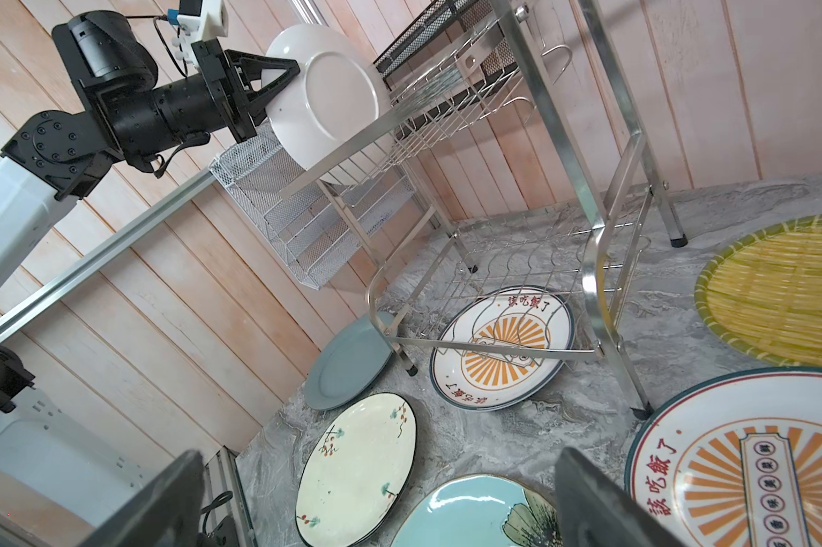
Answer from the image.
- fingers to the plate at <328, 93> forward along the gripper's axis: 0.414 m
- L/R of the plate at <328, 93> w.r.t. gripper: left
- Cam-frame fingertip up/down to face the plate at <328, 93>: up
